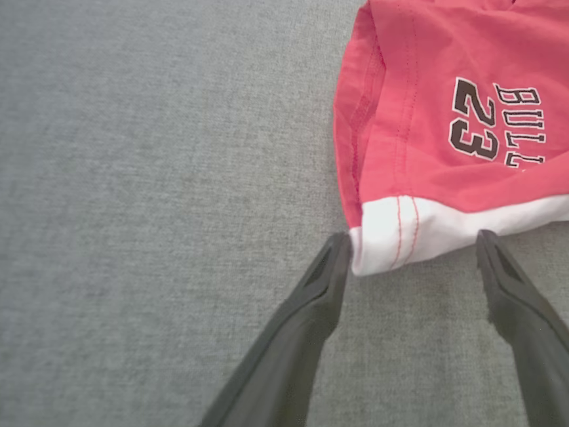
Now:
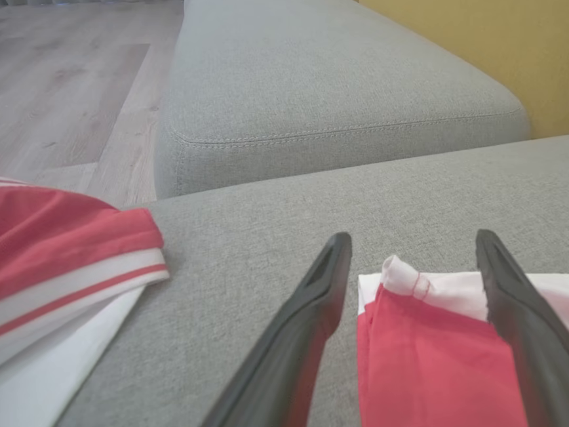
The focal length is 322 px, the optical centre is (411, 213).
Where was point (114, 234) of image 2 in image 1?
out of view
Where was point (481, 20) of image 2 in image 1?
out of view
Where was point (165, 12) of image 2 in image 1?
out of view
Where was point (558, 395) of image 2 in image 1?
on the gripper
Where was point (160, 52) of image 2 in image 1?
out of view
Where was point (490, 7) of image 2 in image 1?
out of view
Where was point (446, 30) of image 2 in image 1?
out of view
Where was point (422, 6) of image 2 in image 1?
out of view
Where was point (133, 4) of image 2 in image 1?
out of view
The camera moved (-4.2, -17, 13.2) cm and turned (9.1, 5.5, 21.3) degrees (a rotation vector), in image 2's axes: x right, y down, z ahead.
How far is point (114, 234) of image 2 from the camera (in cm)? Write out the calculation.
Same point in image 1: out of view, so can't triangulate
Depth by eye ≈ 14.9 cm
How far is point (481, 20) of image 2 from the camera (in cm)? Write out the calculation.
Same point in image 1: out of view, so can't triangulate
Depth by eye ≈ 66.3 cm
